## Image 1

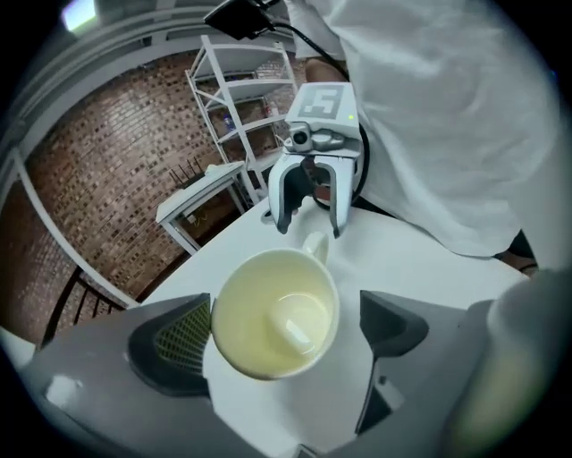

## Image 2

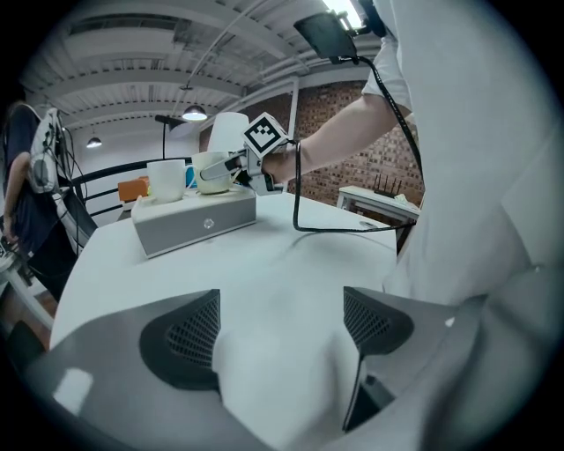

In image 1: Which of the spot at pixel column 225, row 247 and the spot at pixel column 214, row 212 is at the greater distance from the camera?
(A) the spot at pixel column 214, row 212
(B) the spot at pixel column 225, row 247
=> A
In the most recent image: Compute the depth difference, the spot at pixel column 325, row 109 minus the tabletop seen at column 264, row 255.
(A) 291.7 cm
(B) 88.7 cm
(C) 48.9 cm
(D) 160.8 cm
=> D
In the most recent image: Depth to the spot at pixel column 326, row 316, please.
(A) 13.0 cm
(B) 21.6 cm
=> A
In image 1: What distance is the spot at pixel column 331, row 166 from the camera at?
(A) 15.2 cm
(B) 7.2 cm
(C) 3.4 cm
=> A
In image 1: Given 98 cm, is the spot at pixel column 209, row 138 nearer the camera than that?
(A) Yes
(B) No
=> B
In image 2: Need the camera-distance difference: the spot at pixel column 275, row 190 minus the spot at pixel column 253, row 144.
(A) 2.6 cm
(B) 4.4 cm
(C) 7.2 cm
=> C
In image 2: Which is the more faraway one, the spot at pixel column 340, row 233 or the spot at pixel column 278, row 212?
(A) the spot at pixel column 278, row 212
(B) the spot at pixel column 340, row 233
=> A
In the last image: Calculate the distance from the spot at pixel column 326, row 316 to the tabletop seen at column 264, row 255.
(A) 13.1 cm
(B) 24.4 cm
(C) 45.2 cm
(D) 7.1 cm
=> A
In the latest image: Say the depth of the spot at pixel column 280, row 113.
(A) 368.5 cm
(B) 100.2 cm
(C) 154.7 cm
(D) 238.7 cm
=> D
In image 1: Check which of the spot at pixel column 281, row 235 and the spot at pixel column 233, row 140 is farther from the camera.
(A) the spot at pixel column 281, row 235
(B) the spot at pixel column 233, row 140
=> B
